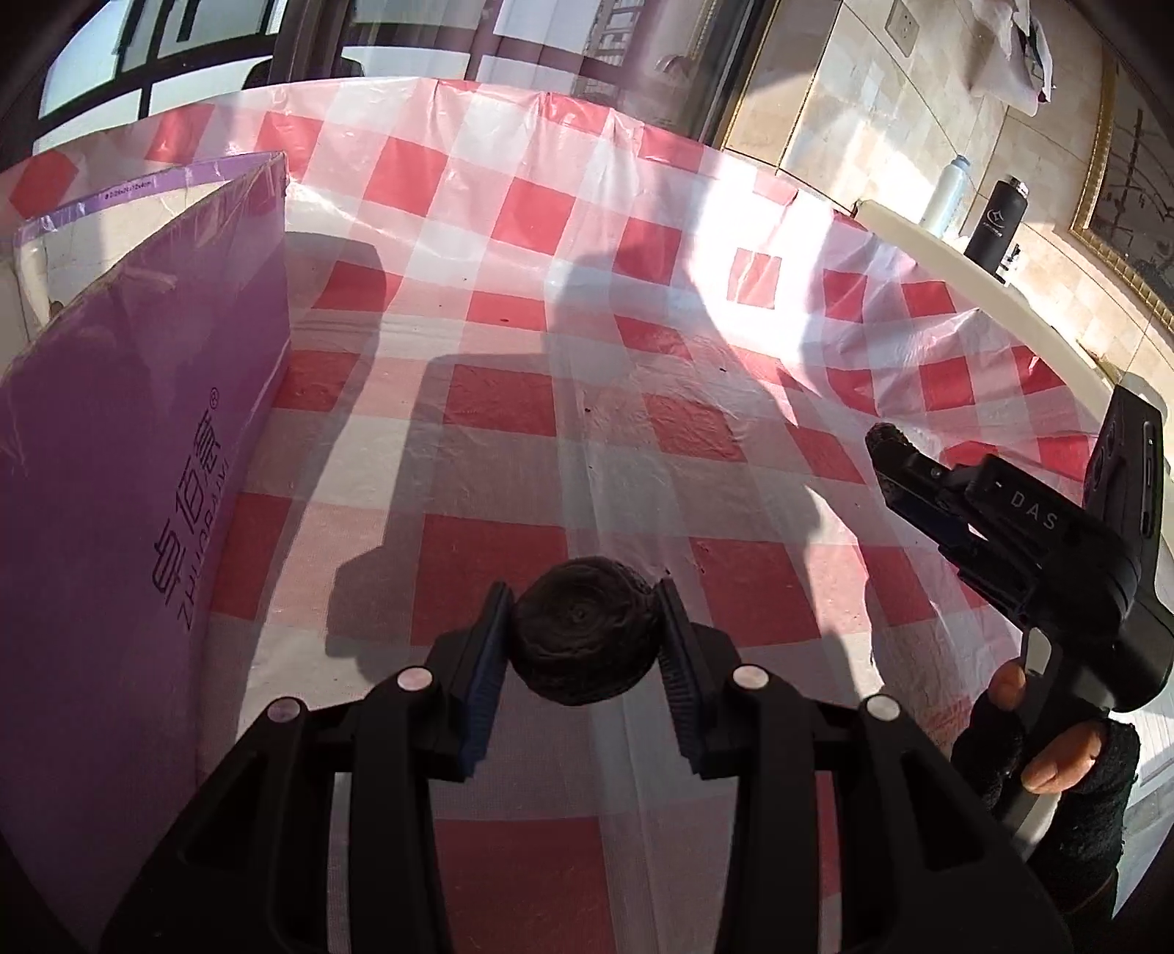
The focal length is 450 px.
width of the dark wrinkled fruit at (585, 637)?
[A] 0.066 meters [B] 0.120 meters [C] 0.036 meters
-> [C]
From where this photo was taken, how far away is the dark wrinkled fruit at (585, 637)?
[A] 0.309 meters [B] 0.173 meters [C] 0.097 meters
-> [C]
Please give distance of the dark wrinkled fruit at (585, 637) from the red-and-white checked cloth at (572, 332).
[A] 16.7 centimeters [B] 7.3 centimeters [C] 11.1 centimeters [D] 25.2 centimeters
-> [D]
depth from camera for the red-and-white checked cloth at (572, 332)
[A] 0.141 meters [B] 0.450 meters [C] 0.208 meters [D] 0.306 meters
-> [D]
